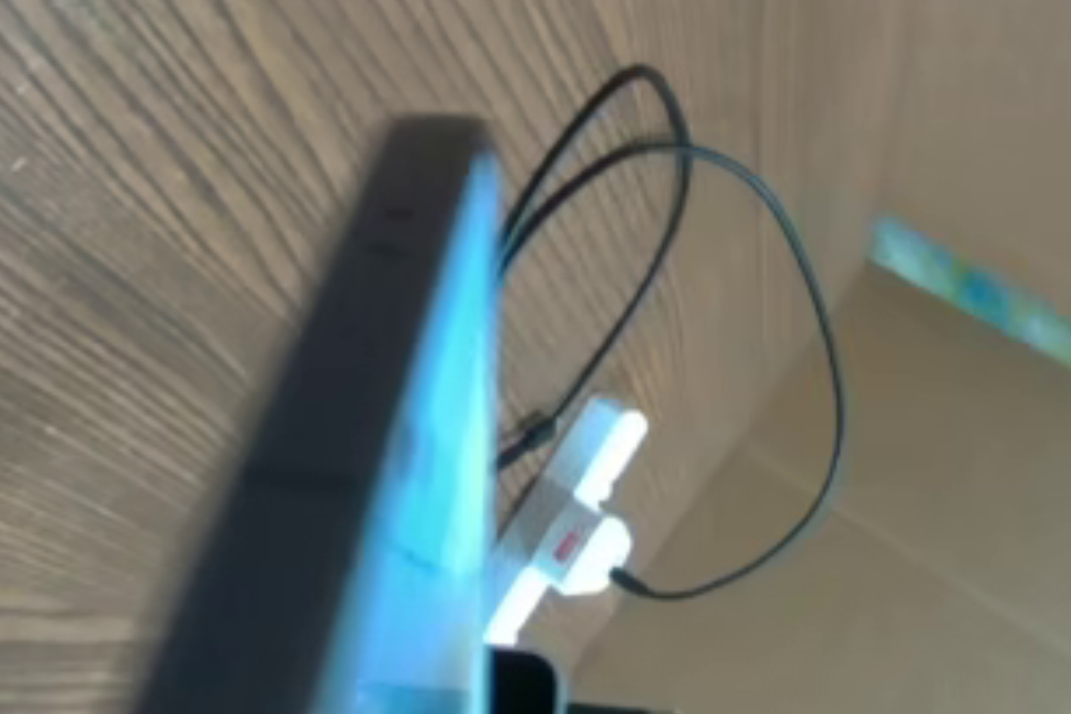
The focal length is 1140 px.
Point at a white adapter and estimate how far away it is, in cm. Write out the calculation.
Location: (558, 554)
Edge pixels: (522, 499), (618, 563)
Apparent span = √((618 - 522)² + (563 - 499)²) = 115 px
Physical span ≈ 6.7 cm
Depth = focal length · physical span / apparent span = 1140 · 6.7 / 115 = 66.4 cm
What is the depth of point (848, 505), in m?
1.021
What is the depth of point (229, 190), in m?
0.311
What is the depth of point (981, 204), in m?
0.871
